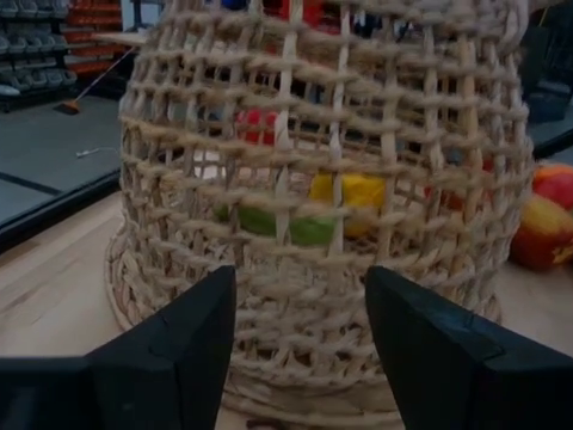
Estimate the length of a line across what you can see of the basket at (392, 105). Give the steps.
Real size ~ 25.8 cm
Edge pixels: (123, 214), (518, 214)
Size in the image = 518 - 123 = 395 px
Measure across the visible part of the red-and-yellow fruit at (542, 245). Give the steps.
Real size ~ 7.3 cm
Edge pixels: (531, 268), (561, 208)
Size in the image = sqrt((561 - 531)**2 + (268 - 208)**2) = 67 px
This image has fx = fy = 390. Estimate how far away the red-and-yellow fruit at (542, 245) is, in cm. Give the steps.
Distance = focal length * real size / size in the image = 390 * 7.3 / 67 = 42.5 cm
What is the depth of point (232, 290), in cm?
9.7
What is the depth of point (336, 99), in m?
0.193
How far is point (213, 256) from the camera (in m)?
0.224
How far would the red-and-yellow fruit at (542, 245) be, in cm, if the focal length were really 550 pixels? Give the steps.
Distance = focal length * real size / size in the image = 550 * 7.3 / 67 = 59.9 cm
